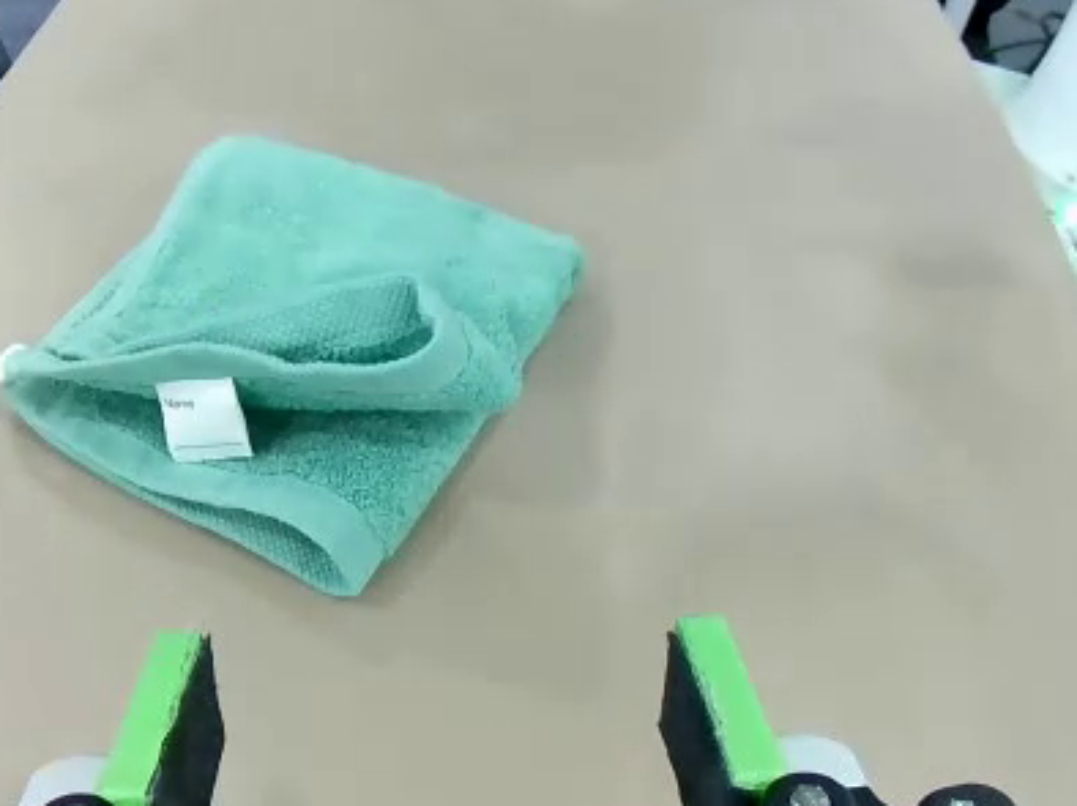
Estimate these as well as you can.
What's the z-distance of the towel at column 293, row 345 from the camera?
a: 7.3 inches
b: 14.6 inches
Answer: b
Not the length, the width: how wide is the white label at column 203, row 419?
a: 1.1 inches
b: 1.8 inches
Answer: a
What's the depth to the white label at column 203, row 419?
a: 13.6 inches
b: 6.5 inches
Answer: a
